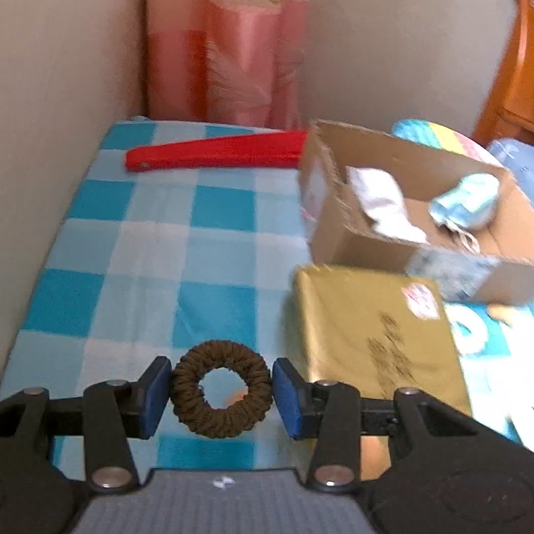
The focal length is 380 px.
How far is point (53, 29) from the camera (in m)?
0.217
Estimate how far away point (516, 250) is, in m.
0.292
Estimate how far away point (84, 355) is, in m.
0.229
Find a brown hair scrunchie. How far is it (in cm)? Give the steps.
Position in the image: (217, 424)
Edge pixels: (221, 340), (221, 438)
Apparent size = 438 - 340 = 98 px
Physical size ~ 3.8 cm
Depth = focal length * physical size / apparent size = 380 * 3.8 / 98 = 14.7 cm
